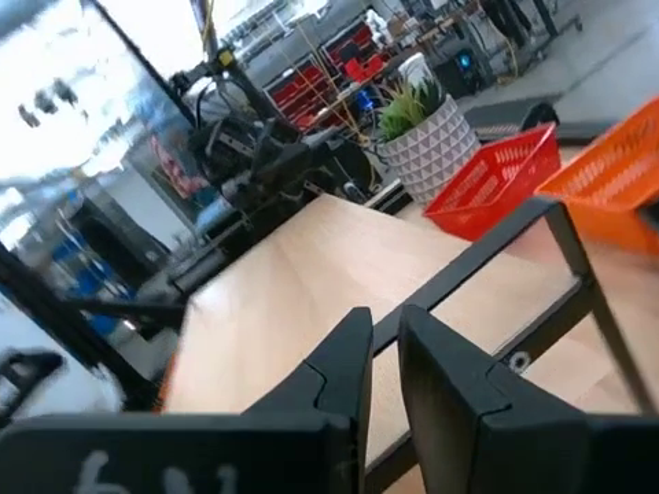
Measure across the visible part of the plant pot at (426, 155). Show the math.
Actual span ≈ 12.9 cm
Opposite edges: (400, 178), (468, 125)
Span in the image = sqrt((468 - 400)^2 + (178 - 125)^2) = 86 px
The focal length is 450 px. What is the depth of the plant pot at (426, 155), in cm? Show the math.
Distance = focal length * actual span / span in the image = 450 * 12.9 / 86 = 67.5 cm
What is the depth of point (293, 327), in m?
0.270
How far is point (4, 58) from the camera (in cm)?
295.7
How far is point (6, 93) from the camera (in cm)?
301.5
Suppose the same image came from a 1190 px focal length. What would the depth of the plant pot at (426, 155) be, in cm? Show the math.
Distance = focal length * actual span / span in the image = 1190 * 12.9 / 86 = 178.5 cm
